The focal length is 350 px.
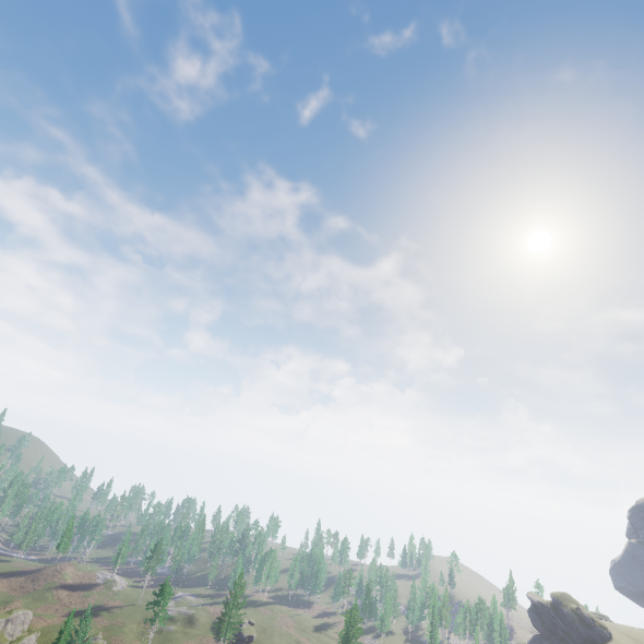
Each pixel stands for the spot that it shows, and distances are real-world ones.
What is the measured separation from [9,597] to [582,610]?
402ft

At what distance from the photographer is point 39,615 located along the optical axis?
229 feet

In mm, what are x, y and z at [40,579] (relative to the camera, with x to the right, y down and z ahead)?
(-63541, 57666, 81262)

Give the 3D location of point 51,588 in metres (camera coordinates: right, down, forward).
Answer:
(-59.28, 58.15, 78.88)

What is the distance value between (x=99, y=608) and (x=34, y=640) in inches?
757

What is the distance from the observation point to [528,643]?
79.8 metres

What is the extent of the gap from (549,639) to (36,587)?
113m

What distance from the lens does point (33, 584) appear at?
79260 mm

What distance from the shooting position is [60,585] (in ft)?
265

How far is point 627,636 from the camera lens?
73222mm

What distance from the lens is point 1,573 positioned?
80059mm

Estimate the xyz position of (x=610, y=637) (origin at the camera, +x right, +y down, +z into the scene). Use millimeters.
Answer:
(60170, 65059, 72415)

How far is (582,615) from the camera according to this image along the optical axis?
77135 mm

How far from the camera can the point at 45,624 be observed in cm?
6714

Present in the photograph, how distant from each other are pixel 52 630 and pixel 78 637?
74.0ft

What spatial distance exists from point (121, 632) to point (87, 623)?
2507 centimetres

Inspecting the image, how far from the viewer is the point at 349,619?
69.9 meters
